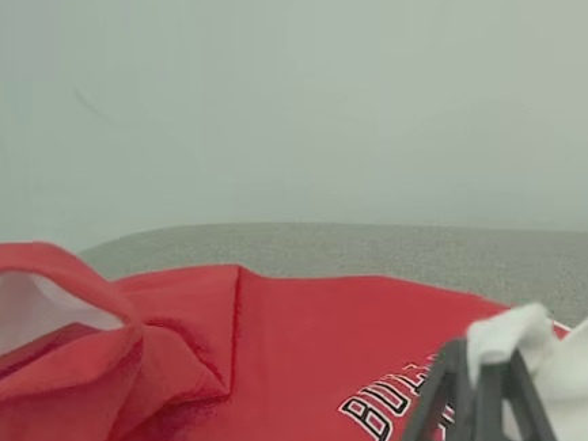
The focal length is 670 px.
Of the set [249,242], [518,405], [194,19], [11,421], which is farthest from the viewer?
[194,19]

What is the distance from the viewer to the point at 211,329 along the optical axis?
29.3 cm

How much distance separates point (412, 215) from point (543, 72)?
169 mm

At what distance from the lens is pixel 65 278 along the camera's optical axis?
8.12 inches

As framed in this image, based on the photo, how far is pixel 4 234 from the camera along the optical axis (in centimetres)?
69.9

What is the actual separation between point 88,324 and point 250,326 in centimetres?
10.2

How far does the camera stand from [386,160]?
0.584 metres

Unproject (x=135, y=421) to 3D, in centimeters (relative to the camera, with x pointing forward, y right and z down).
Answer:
(24.0, -5.3, 6.9)

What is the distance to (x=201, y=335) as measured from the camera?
0.945 ft

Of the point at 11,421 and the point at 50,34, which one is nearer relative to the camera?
the point at 11,421

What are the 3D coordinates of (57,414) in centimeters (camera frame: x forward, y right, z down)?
(20.2, -6.5, 5.5)

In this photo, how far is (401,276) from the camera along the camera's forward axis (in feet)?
1.206

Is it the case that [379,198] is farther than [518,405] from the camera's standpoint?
Yes

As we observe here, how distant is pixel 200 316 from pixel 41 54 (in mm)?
390

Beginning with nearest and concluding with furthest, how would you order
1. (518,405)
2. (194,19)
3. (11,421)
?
(518,405), (11,421), (194,19)

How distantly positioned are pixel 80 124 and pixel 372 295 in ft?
1.318

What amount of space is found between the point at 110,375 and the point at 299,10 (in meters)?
0.397

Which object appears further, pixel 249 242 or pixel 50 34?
pixel 50 34

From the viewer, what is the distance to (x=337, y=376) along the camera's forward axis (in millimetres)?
269

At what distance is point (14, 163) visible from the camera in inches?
26.13

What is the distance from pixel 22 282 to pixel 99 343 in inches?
1.01

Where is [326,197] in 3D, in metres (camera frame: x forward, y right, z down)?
(0.611, 0.029, -0.020)

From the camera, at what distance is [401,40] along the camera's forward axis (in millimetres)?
536
